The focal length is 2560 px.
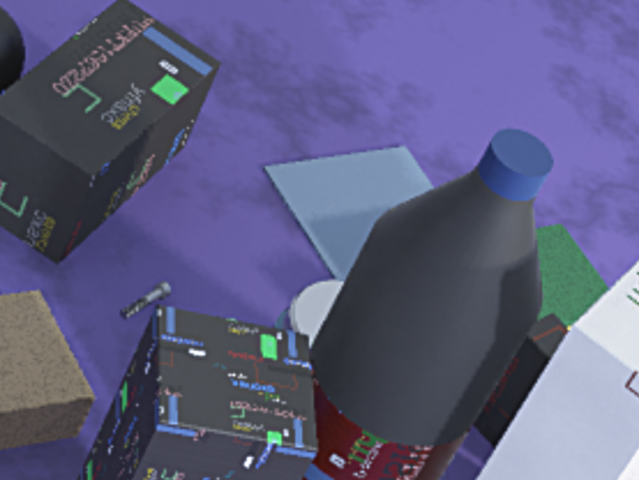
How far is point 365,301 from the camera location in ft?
3.879

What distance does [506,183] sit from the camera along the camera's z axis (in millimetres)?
1138

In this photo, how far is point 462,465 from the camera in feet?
4.731

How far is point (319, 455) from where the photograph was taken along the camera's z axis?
48.66 inches

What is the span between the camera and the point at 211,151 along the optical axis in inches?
61.09
